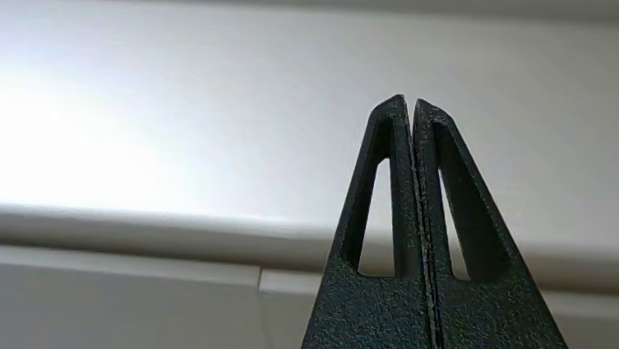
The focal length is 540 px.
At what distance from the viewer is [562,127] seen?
37.4 cm

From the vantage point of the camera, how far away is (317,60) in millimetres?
449

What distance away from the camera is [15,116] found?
16.49 inches

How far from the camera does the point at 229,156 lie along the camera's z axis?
1.215ft

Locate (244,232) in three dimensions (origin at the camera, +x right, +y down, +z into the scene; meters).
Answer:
(-0.038, 0.034, 0.328)

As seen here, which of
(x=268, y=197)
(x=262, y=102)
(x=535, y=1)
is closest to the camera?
(x=268, y=197)

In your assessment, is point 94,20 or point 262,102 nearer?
point 262,102

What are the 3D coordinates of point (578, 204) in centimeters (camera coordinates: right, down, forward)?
(16.9, 1.9, 32.2)

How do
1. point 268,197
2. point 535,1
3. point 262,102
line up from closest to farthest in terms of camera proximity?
point 268,197
point 262,102
point 535,1

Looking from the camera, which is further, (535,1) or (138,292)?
(535,1)

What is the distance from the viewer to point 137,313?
373 mm

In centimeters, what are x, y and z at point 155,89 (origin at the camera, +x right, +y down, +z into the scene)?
(-12.0, -6.8, 43.2)

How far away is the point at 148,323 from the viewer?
37.9 centimetres

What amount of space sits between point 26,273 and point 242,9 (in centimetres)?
29.4

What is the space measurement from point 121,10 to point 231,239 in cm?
31.4

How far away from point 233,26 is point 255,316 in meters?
0.270

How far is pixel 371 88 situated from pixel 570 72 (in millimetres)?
169

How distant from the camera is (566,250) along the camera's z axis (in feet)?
0.988

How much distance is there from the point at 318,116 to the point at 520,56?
0.622 feet

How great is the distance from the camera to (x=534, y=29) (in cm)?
46.9

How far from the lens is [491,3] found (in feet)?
1.635

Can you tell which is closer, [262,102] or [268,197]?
[268,197]

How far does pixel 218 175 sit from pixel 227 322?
96 millimetres
